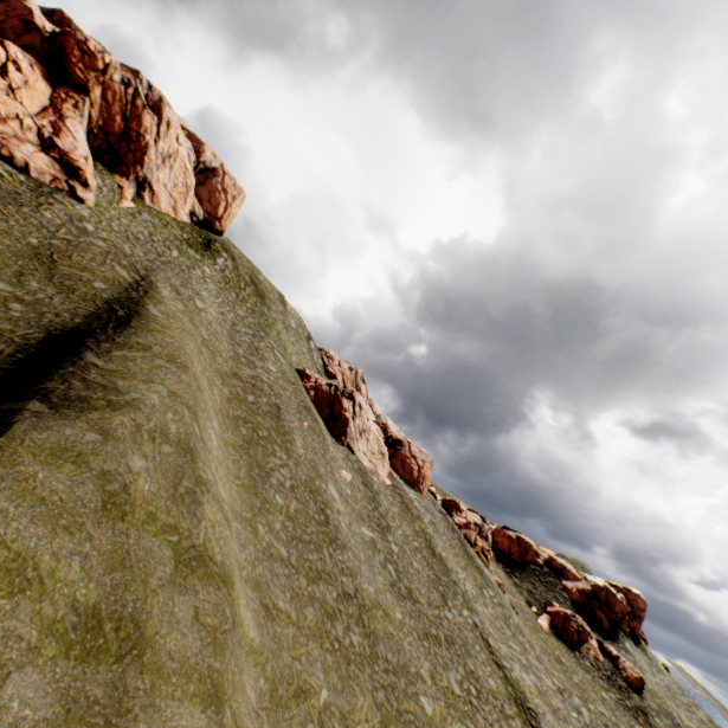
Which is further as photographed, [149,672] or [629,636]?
[629,636]

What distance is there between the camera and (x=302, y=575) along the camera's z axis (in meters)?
22.5

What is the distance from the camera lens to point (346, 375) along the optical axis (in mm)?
72844

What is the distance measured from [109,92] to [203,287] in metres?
19.9

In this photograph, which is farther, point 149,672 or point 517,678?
point 517,678

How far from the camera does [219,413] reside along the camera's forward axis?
26.3 meters

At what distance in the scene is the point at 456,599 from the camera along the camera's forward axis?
115 feet

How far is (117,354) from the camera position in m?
18.8

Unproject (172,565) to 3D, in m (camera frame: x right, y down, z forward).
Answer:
(-6.44, 6.74, 12.89)

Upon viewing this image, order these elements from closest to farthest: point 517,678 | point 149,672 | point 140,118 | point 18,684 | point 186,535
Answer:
point 18,684, point 149,672, point 186,535, point 517,678, point 140,118

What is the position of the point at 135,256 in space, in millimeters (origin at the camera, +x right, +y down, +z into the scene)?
(-19880, -9383, 33078)

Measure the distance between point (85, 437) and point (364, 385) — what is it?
64695 mm

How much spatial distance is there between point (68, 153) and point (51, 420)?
31.2 meters

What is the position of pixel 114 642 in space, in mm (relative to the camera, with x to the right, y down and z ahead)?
(-6561, 7298, 10142)

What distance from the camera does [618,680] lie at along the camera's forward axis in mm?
47745

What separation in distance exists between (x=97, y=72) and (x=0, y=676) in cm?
4751

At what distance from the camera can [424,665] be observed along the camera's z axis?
25.4 metres

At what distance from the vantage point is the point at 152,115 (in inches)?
1577

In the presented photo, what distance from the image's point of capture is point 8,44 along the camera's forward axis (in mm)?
31084

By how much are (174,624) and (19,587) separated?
4.48 meters

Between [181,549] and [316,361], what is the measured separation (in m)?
54.3

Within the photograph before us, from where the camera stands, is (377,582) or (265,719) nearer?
(265,719)

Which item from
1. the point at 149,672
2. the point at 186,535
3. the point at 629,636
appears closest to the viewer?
the point at 149,672
